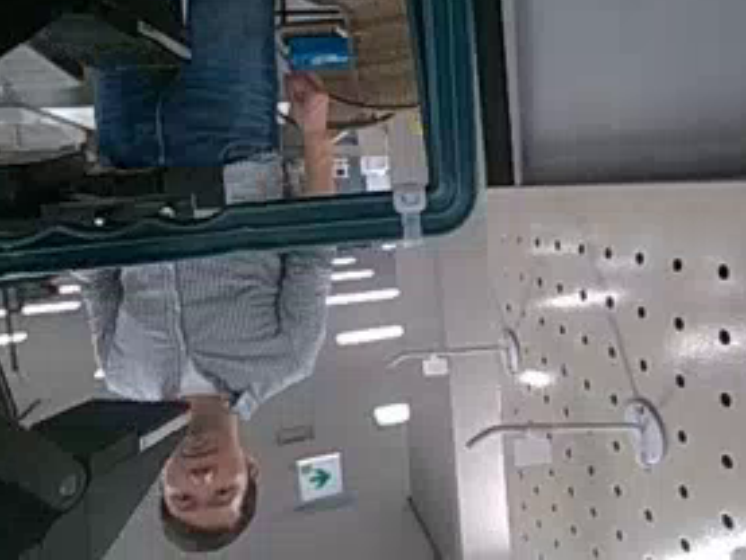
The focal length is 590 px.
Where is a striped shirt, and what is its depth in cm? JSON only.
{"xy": [222, 313], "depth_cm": 119.5}
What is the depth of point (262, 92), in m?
1.127
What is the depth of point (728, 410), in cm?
25.7
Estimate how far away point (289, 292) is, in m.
1.234
